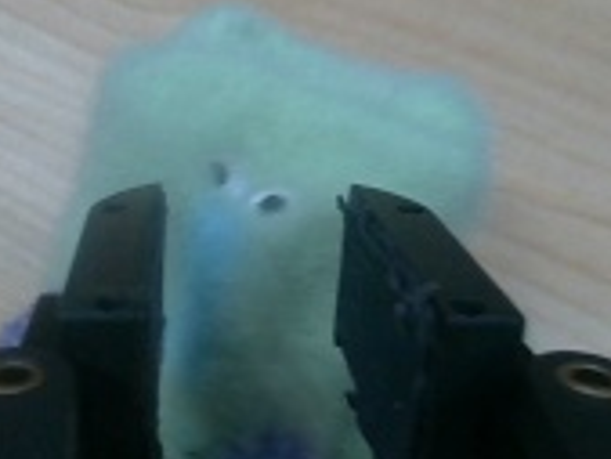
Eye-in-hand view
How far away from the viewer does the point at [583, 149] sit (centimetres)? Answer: roughly 19.5cm
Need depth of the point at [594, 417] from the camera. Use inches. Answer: roughly 2.7in
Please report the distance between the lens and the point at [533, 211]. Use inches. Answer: roughly 7.3in
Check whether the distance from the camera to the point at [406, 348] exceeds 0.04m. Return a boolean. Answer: true
